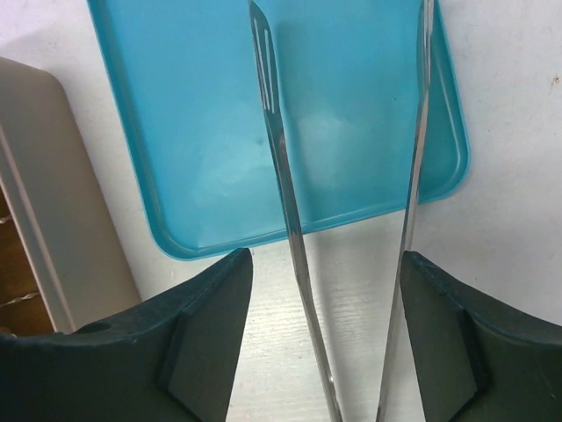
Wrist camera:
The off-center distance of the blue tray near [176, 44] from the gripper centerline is 9 cm to the left.
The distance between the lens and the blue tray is 22 cm.
